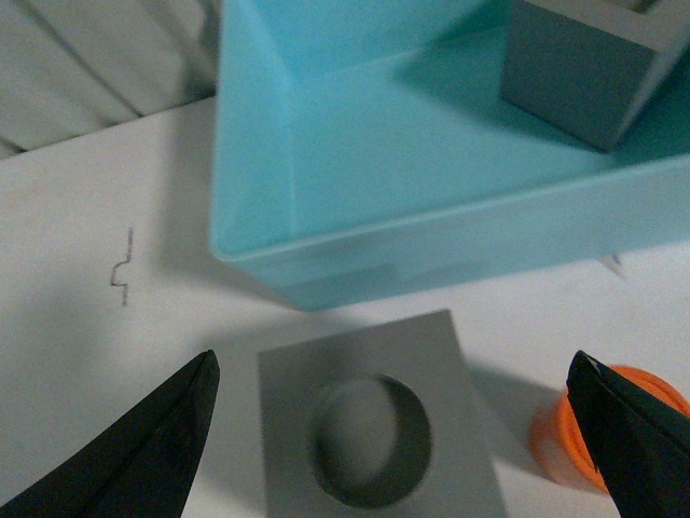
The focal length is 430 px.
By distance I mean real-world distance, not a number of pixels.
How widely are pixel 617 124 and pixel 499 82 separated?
4.13 inches

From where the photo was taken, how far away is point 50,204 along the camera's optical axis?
1.312ft

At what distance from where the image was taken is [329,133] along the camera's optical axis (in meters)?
0.349

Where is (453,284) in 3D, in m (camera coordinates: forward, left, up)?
(0.271, -0.068, -0.012)

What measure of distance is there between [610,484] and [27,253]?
1.479 feet

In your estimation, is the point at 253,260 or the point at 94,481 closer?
the point at 94,481

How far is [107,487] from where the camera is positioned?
0.204 ft

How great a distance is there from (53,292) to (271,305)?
0.198 m

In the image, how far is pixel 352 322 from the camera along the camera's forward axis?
28.0 cm

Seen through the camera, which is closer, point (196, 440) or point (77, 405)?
point (196, 440)

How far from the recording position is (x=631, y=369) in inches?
6.21

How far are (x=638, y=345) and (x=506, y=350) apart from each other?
0.069 meters

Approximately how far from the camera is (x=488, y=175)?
11.78 inches

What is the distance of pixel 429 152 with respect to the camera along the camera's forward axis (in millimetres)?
319

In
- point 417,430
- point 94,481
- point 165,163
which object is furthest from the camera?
point 165,163

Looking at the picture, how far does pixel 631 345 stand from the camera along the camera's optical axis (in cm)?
23.5

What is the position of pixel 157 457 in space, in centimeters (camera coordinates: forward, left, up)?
(7.4, 3.3, -3.3)

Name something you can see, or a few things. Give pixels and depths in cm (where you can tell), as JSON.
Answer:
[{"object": "orange cylinder", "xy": [555, 449]}, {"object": "blue box", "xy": [430, 254]}, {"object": "white table", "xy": [86, 356], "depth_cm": 31.9}]
